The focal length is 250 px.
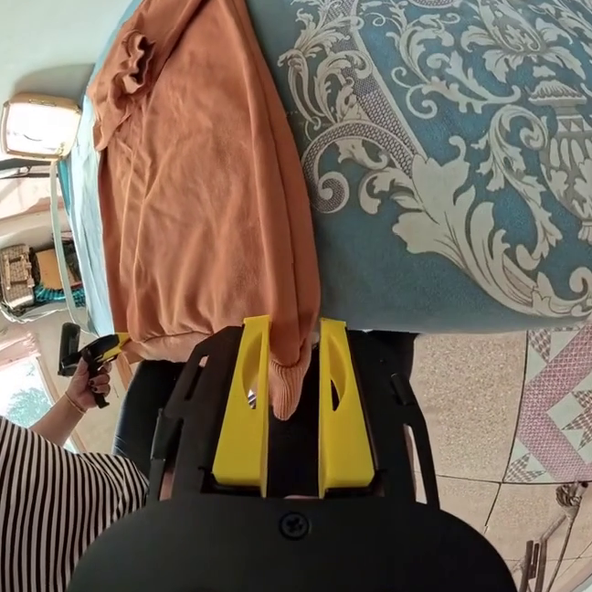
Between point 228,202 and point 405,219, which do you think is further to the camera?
point 228,202

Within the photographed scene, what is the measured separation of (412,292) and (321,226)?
100 millimetres

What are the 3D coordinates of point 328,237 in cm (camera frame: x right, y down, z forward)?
(2.9, -5.4, 22.8)

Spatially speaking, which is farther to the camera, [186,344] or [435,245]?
[186,344]

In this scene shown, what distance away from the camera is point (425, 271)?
184 millimetres

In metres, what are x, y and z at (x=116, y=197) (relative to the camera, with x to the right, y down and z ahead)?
(-0.468, -0.271, 0.555)

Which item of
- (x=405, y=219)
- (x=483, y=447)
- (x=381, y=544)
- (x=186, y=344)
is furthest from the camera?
(x=483, y=447)

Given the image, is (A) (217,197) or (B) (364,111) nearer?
(B) (364,111)

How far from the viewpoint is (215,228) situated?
308mm

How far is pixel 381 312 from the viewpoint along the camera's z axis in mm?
223

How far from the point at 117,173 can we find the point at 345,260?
657 millimetres

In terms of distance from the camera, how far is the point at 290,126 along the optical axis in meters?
0.23

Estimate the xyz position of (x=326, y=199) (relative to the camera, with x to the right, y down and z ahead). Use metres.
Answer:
(0.027, -0.087, 0.223)

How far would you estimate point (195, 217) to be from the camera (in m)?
0.33

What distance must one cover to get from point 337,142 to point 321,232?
0.276 feet

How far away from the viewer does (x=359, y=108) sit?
188mm

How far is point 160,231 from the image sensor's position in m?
0.39

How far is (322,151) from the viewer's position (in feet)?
0.71

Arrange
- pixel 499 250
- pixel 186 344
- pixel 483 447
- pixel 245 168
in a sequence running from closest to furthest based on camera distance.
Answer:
1. pixel 499 250
2. pixel 245 168
3. pixel 186 344
4. pixel 483 447

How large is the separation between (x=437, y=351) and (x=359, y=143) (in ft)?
2.56

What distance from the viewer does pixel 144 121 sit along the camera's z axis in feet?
1.30

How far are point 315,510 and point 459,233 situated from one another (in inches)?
7.45

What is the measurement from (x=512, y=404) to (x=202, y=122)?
1.06 meters
